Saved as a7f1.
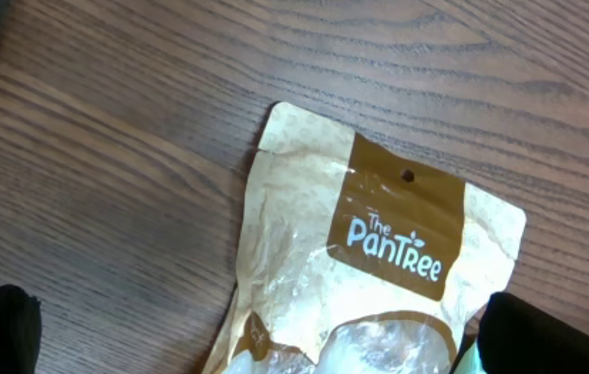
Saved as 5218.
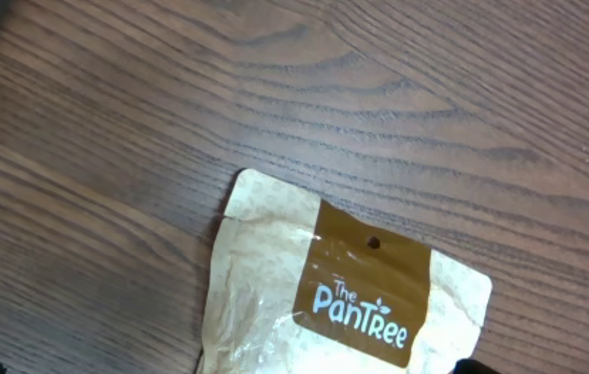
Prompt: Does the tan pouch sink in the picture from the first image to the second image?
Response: yes

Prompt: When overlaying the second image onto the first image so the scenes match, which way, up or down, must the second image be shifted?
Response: up

